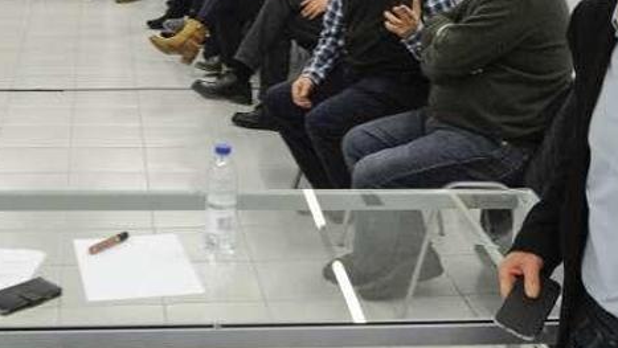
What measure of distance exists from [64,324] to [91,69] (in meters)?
4.95

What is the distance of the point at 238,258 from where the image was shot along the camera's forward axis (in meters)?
2.25

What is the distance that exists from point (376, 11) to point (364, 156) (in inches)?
21.6

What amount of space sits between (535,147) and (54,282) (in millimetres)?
1682

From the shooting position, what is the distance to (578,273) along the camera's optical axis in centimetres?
165

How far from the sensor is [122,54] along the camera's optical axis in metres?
7.16

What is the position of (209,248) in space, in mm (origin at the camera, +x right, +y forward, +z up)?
(-186, 2305, -139)

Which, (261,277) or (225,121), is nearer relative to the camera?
(261,277)

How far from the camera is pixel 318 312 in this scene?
6.62 feet

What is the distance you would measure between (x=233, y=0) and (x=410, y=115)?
2633mm

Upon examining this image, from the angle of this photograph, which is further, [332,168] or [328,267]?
[332,168]

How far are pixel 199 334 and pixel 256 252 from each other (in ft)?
1.27

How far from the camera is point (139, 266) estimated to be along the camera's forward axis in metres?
2.20

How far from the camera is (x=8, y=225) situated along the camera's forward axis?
2348 millimetres

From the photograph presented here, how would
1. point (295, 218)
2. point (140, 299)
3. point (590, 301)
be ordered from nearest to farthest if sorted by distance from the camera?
point (590, 301) < point (140, 299) < point (295, 218)

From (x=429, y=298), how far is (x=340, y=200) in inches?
20.0

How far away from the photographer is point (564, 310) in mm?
1677

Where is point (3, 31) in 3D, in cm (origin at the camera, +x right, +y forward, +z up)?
(-189, 763, 89)

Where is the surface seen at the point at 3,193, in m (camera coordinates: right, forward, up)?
(-0.61, 2.49, -0.04)

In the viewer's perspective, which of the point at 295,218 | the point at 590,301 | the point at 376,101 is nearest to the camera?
the point at 590,301

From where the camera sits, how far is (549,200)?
1.77 meters

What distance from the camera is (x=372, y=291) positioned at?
6.90ft

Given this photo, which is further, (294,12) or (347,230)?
(294,12)
